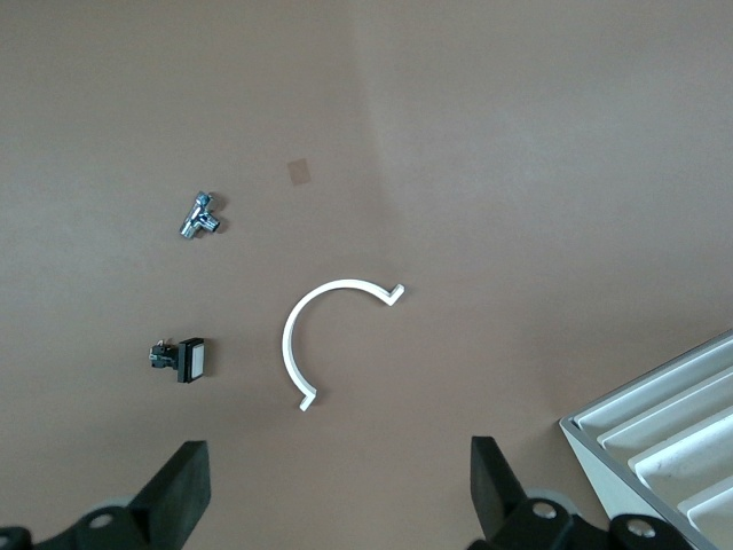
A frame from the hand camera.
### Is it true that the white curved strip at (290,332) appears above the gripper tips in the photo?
Yes.

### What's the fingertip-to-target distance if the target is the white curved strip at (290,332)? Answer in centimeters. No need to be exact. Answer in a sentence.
The separation between the fingertips and the white curved strip at (290,332) measures 40 centimeters.

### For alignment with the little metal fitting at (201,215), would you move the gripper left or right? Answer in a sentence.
Horizontally, the little metal fitting at (201,215) is offset from the gripper to the left.

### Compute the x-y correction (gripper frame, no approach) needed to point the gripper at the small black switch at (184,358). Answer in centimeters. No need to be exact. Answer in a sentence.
To line the gripper up with the small black switch at (184,358) in its own frame, it should move 21 centimeters left and 6 centimeters down.

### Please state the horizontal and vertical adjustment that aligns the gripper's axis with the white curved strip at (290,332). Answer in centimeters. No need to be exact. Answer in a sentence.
The alignment correction needed for the white curved strip at (290,332) in gripper coordinates is 9 centimeters left and 4 centimeters down.

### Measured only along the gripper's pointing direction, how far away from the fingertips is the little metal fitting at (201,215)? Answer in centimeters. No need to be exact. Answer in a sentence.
Moving straight along its axis, the tool tip reaches the level of the little metal fitting at (201,215) after 38 centimeters.

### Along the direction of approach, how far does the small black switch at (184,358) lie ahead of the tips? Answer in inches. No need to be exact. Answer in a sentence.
Projected onto the approach axis, the distance from the fingertips to the small black switch at (184,358) comes to 14 inches.

